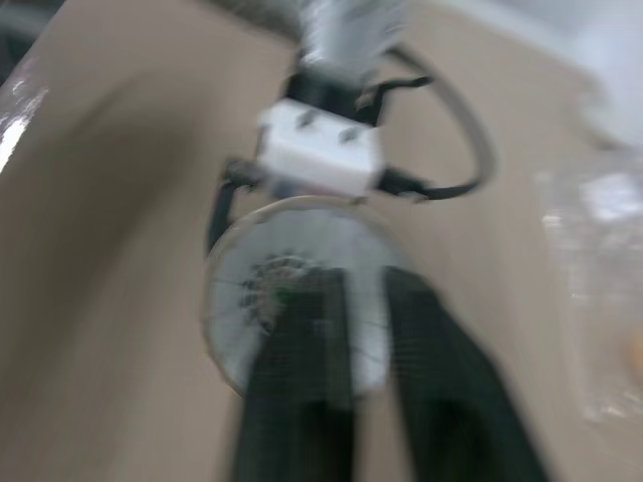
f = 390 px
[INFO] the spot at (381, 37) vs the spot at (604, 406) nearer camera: The spot at (381, 37)
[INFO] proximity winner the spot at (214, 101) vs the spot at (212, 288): The spot at (212, 288)
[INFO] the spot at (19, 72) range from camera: 26.0 centimetres
